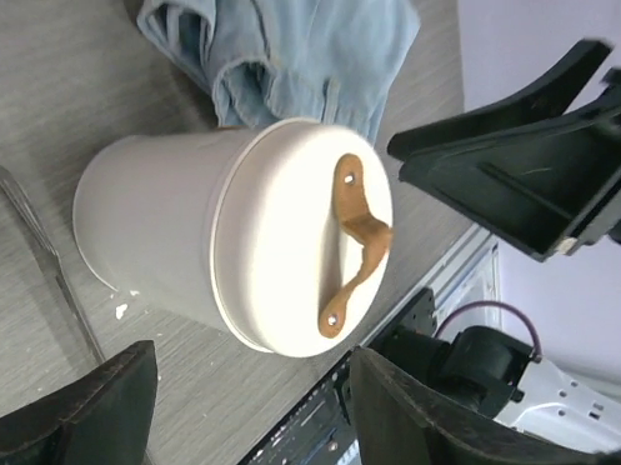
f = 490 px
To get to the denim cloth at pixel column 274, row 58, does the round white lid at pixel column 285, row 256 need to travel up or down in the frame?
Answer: up
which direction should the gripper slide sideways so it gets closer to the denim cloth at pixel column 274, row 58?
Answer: right
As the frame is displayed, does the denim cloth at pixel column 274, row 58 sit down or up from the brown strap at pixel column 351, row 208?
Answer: up
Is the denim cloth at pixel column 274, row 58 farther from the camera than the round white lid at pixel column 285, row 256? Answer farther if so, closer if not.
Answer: farther
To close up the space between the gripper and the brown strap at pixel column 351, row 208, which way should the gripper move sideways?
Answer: right
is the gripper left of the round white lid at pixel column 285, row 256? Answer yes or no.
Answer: yes
